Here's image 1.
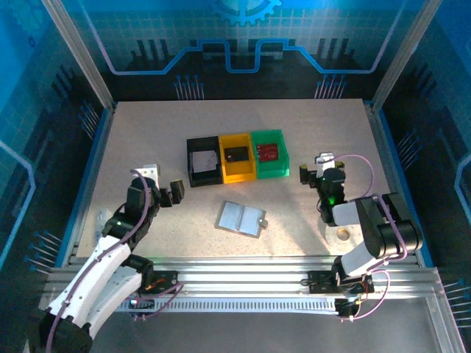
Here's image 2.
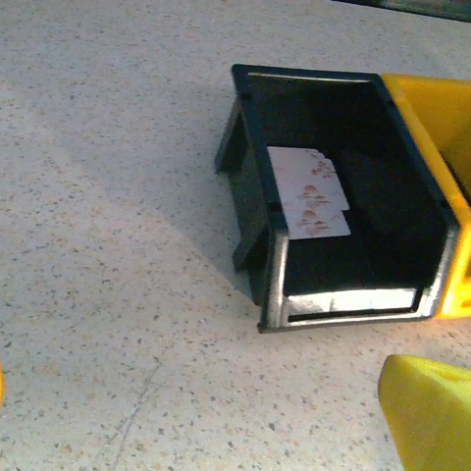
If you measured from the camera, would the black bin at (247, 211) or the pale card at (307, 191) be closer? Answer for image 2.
the black bin
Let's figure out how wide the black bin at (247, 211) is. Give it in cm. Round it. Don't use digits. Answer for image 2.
thirteen centimetres
